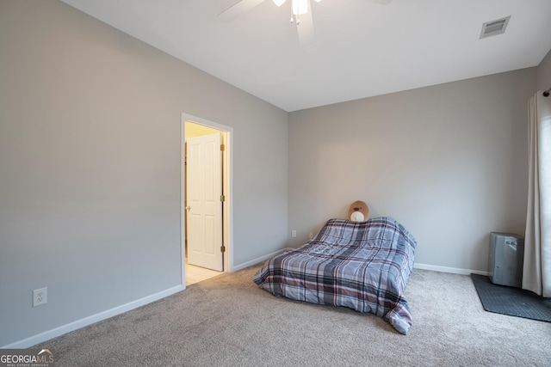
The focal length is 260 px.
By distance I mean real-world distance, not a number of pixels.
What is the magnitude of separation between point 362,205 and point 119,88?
11.7ft

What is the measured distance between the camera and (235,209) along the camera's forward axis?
3709 mm

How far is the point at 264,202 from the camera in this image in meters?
4.31

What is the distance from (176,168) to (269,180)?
1.82 m

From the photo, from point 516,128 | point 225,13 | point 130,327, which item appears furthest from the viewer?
point 516,128

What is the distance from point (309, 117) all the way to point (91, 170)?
139 inches

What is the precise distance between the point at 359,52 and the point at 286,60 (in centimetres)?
81

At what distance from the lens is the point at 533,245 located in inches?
109

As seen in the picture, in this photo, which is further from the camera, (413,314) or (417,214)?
(417,214)

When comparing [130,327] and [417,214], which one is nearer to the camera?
[130,327]

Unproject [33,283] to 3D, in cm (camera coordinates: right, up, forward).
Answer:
(-180, -74, 192)

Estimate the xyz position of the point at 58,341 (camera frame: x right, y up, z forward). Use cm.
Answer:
(-165, -120, 196)

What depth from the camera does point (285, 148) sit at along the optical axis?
16.0ft

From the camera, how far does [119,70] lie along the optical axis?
242 centimetres

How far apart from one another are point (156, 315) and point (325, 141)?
11.7 ft

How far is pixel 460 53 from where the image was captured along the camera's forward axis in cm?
282

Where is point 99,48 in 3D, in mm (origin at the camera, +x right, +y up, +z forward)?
(-1558, 1196, 2279)

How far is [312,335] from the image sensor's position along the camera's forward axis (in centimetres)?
206

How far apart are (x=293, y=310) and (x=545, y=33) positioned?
11.8 feet

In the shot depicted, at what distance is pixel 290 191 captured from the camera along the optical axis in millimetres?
4898

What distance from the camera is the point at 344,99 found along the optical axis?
14.0 feet

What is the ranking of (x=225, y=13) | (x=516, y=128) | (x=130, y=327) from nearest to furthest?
(x=225, y=13) < (x=130, y=327) < (x=516, y=128)

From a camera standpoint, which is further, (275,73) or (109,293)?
(275,73)
